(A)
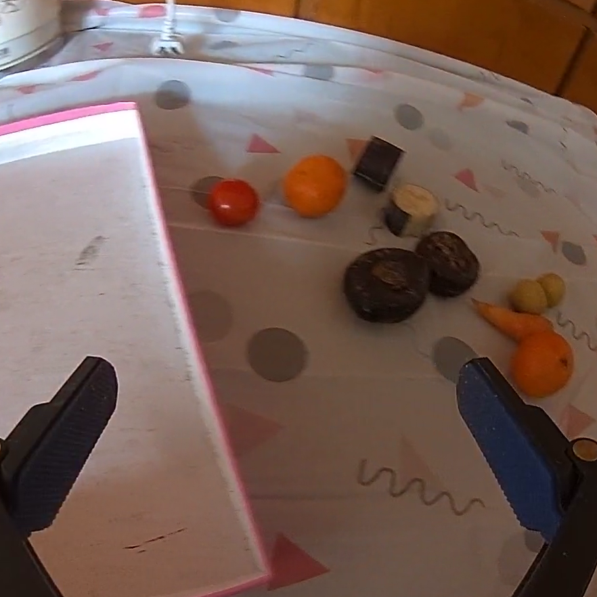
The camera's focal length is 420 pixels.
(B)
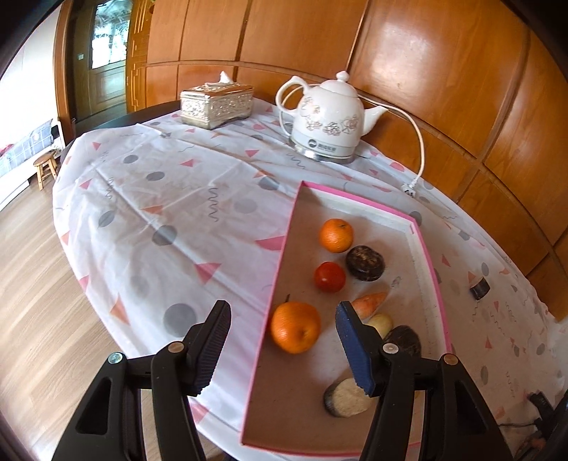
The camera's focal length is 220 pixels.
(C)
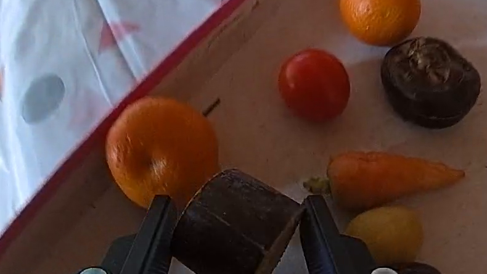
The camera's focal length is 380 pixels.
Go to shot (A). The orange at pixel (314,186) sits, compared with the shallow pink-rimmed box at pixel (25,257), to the right in the photo.
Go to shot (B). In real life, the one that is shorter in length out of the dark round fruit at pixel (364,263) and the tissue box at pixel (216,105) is the dark round fruit.
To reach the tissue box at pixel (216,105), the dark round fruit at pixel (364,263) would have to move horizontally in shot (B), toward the left.
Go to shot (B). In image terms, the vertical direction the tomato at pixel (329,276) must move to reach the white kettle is up.
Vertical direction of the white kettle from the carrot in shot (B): up
